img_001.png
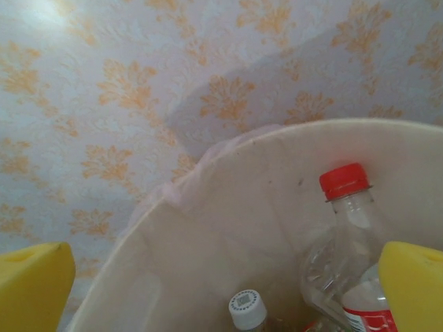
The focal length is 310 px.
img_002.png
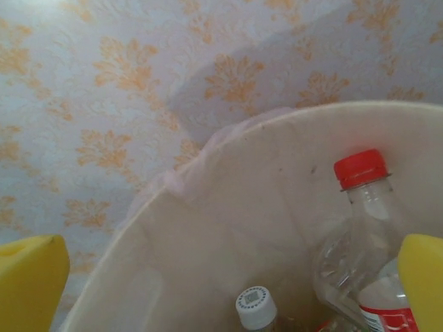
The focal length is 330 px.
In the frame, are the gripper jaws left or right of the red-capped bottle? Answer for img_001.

left

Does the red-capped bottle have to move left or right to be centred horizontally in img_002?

left

